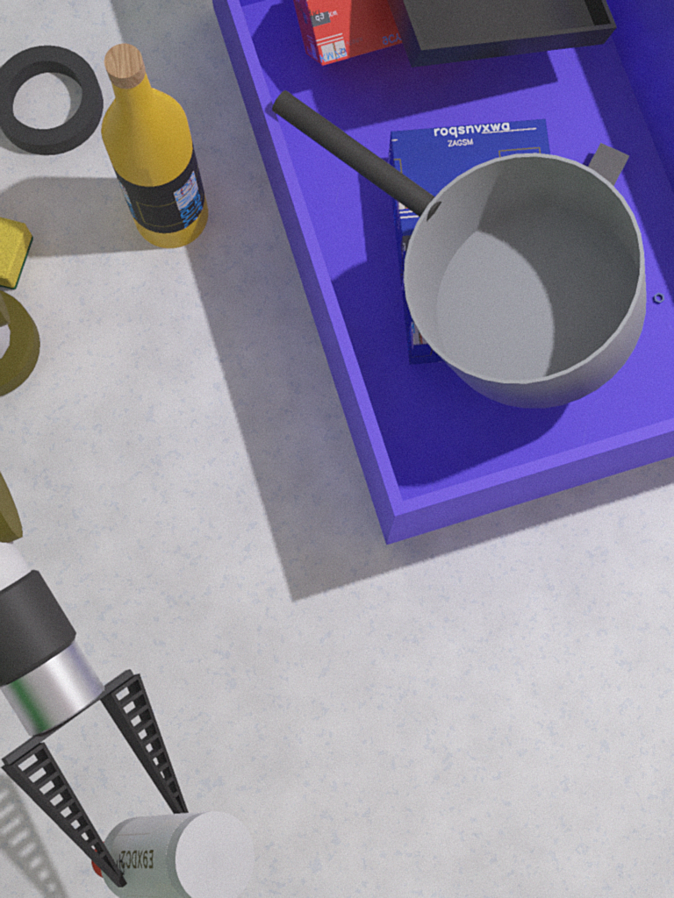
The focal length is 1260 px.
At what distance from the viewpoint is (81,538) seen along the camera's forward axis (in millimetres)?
1210

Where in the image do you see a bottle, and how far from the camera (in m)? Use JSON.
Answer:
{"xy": [152, 154], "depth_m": 1.081}

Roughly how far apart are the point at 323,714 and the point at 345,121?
23.62 inches

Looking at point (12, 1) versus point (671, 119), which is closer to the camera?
point (671, 119)

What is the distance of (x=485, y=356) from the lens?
3.806 ft

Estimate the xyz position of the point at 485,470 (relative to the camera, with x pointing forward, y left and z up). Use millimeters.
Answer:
(1223, -144, -21)

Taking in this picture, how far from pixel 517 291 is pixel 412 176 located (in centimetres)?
16.0

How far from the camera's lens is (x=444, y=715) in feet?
3.856

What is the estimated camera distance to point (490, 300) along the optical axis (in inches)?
46.00

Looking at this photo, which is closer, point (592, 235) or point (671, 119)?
point (592, 235)

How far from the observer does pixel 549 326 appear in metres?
1.148

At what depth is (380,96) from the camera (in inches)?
51.50

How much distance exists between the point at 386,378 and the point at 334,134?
0.256 meters

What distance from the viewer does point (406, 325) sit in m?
1.237

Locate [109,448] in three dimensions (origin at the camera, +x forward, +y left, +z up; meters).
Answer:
(1.229, 0.222, 0.000)

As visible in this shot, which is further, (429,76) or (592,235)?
(429,76)

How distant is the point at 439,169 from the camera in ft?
3.995

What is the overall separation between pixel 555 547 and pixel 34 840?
556 millimetres
